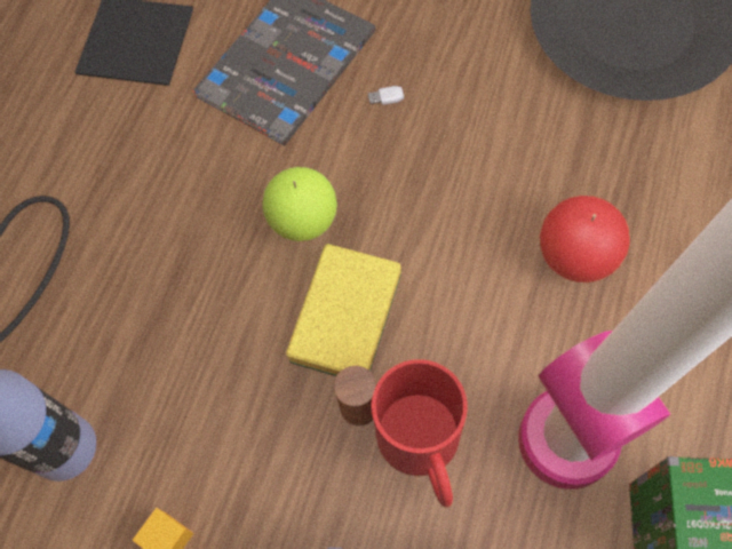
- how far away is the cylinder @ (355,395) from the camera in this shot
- approx. 27.1 in
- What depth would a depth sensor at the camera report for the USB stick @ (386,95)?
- approx. 34.6 in
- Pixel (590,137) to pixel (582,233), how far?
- approx. 6.5 in
